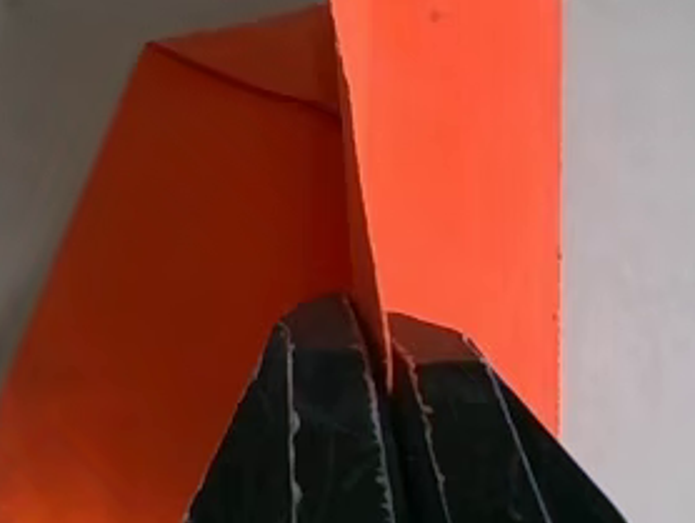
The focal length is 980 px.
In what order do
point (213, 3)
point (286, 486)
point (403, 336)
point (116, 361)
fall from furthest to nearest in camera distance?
point (213, 3) → point (116, 361) → point (403, 336) → point (286, 486)

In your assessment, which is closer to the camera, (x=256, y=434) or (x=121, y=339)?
(x=256, y=434)

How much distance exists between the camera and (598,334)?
15.8 cm

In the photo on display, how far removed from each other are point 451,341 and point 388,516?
2.3cm

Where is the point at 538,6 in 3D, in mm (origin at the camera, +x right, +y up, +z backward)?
(36, 48, -185)

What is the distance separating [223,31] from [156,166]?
2.8 centimetres

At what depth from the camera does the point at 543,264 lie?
162 mm

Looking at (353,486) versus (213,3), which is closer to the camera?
(353,486)

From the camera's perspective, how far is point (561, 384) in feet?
0.495

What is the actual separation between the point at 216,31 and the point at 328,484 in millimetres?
92

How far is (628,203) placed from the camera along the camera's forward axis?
17.4cm

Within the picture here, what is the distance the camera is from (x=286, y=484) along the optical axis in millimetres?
67

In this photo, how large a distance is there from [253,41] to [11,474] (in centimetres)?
7.2

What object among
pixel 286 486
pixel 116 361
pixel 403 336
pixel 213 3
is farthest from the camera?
pixel 213 3

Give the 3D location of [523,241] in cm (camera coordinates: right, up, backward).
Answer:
(2.8, 0.3, -15.9)

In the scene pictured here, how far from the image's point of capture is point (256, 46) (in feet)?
0.470

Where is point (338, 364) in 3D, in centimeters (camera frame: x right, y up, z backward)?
(-0.1, -0.9, -8.3)

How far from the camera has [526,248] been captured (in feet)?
0.522

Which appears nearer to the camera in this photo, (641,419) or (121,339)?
(121,339)

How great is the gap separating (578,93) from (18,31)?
0.329ft

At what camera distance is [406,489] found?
2.73 inches

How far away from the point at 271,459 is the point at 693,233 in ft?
0.429

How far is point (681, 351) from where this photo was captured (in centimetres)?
16.6
